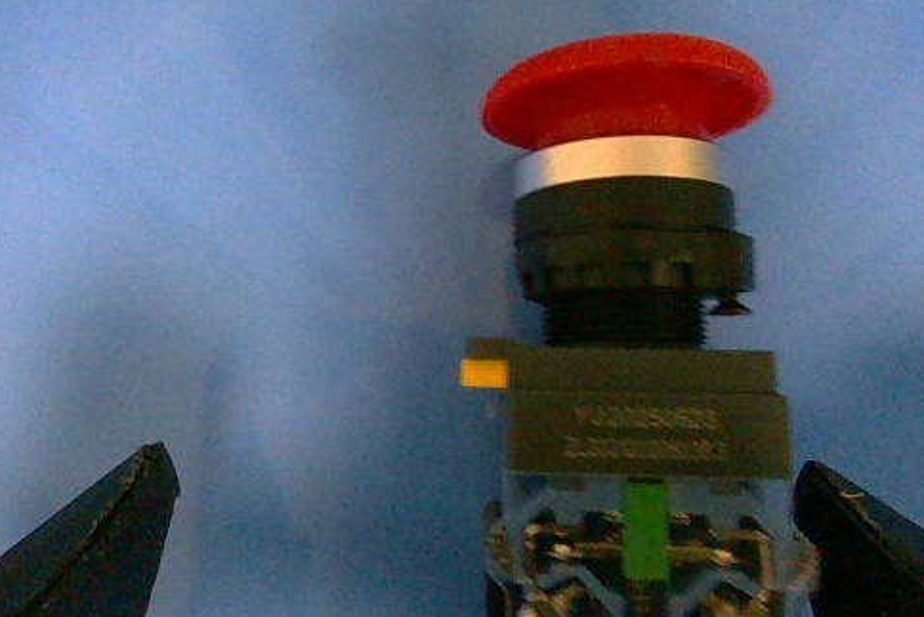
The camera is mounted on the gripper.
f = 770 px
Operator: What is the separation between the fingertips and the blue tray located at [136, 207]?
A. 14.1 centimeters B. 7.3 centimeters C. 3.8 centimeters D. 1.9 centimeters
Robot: B.
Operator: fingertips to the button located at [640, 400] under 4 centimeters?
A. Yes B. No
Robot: A.
